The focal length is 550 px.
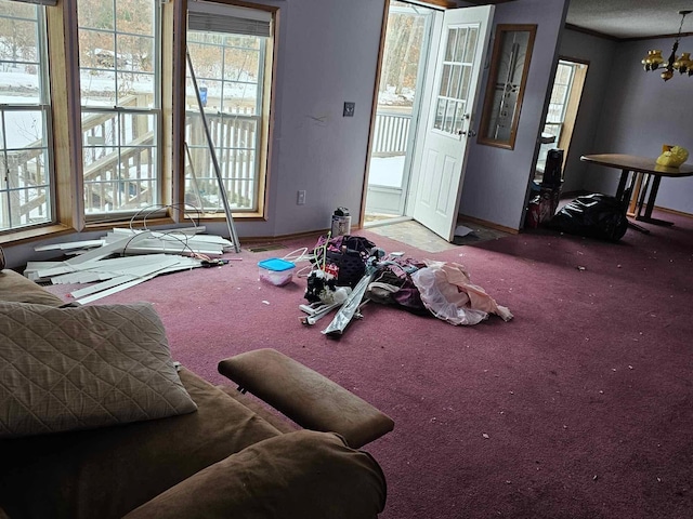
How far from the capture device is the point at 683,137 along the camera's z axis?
22.7 feet

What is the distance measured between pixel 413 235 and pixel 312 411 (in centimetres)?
376

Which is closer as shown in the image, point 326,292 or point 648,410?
point 648,410

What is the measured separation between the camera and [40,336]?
1.32 metres

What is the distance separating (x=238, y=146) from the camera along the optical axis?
4.32 metres

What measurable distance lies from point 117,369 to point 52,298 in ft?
2.54

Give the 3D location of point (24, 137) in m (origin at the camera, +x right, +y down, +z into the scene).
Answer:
(-1.98, -0.75, 3.40)

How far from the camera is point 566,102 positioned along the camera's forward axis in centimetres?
739

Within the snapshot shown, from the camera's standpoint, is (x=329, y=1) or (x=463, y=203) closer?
(x=329, y=1)

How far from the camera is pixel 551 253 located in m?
4.93

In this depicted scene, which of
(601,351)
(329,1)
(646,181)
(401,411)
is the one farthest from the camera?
(646,181)

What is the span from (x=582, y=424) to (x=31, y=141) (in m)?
3.47

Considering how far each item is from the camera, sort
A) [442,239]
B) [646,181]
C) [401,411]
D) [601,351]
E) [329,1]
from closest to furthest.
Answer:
[401,411], [601,351], [329,1], [442,239], [646,181]

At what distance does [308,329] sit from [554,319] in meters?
1.59

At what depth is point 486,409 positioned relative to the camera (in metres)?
2.46

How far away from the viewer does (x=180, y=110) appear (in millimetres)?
3855

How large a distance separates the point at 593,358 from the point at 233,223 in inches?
104

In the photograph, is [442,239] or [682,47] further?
[682,47]

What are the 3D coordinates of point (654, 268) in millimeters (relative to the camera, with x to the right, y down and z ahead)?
(2622, 78, 4719)

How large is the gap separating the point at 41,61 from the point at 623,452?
12.3 feet

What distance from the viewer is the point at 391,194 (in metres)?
5.83

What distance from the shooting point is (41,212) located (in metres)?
3.64

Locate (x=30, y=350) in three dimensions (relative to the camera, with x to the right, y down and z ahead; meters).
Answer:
(-0.73, 0.21, 1.28)
